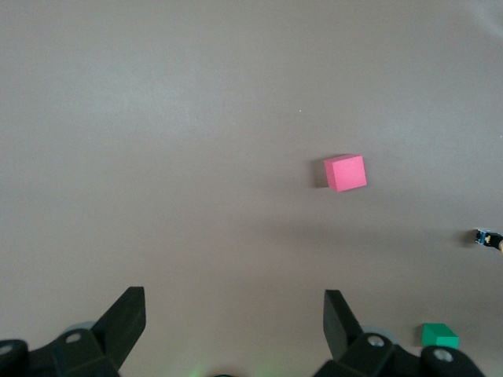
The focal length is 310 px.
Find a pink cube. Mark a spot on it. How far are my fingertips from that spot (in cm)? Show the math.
Where the fingertips would meet: pixel (234, 307), depth ≈ 16.4 cm
Pink cube: pixel (344, 169), depth ≈ 58.5 cm
Forward = object depth - fingertip depth = 58.5 - 16.4 = 42.1 cm
Right of the fingertips ≈ 18.4 cm
Down from the fingertips ≈ -10.6 cm
Straight-line distance = sqrt(forward^2 + right^2 + down^2) = sqrt(42.1^2 + 18.4^2 + (-10.6)^2) = 47.2 cm
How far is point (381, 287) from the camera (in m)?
0.694
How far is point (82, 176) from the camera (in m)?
0.632
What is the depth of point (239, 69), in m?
0.604
